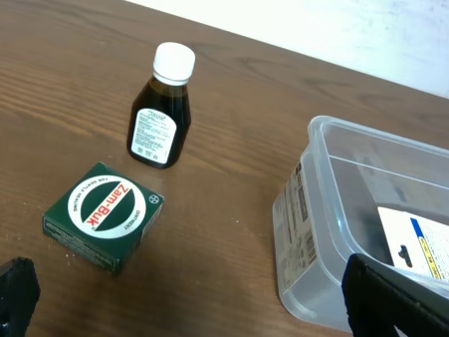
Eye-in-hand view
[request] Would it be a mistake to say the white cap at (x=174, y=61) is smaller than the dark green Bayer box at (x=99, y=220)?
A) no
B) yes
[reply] A
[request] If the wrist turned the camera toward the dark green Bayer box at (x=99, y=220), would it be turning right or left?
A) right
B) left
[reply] B
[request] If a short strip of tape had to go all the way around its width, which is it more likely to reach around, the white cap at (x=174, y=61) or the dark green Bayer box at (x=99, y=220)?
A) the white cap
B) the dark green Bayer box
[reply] A
